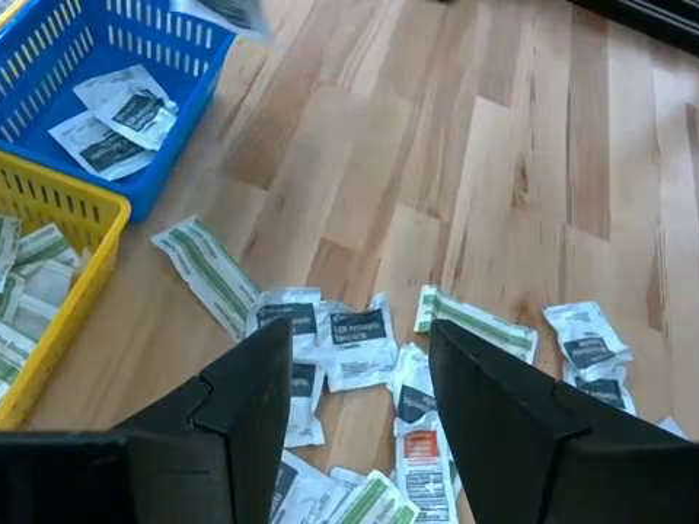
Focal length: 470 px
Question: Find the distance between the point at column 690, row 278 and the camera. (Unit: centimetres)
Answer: That's 39.3 cm.

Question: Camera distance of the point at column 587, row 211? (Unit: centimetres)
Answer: The point at column 587, row 211 sits about 39.4 cm away.

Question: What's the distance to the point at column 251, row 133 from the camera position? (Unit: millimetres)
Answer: About 338 mm.

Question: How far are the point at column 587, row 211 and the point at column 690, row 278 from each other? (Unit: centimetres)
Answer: approx 9.8 cm

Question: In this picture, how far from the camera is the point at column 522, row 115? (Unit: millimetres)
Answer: The point at column 522, row 115 sits about 425 mm away.

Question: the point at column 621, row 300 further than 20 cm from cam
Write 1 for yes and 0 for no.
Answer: 1

